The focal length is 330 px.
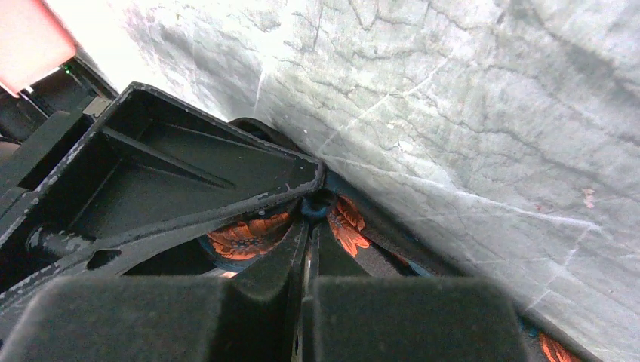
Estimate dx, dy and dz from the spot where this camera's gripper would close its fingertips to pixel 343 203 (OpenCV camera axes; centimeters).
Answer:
(1.3, -0.9, -1.1)

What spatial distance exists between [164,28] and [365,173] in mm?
122

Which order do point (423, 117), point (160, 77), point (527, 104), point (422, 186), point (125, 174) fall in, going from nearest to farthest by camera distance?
point (527, 104) < point (423, 117) < point (422, 186) < point (125, 174) < point (160, 77)

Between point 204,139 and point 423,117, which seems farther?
point 204,139

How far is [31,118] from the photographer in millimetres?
433

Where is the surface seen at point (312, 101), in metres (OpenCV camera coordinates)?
(-0.005, -0.026, 0.111)

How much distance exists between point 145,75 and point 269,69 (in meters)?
0.185

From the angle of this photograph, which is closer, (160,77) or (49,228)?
(49,228)

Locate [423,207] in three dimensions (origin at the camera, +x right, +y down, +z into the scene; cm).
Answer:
(3.2, 0.9, 10.9)

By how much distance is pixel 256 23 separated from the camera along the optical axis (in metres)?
0.102

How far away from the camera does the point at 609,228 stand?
0.066 meters

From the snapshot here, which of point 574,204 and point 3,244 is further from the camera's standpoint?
point 3,244

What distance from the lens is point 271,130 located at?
147 mm

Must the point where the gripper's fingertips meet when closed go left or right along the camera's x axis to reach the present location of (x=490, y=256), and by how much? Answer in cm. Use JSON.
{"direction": "right", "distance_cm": 5.7}

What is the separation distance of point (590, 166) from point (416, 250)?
2.91 inches

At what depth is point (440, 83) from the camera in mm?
70

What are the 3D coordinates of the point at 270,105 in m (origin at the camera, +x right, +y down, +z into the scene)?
(-0.023, -0.031, 0.135)

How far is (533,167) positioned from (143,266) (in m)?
0.128

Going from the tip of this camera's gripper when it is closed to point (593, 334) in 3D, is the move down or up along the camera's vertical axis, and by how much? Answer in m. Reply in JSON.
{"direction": "down", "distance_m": 0.026}

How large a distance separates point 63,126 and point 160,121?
3.3 cm

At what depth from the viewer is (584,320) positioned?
0.300 ft

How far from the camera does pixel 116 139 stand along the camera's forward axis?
0.120 m

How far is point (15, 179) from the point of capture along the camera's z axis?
0.109 meters

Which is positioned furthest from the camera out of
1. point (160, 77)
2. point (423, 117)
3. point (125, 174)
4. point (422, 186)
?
point (160, 77)

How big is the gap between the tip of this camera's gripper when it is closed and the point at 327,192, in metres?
0.019

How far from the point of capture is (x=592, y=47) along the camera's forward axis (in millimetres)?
48

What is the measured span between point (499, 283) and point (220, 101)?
0.495ft
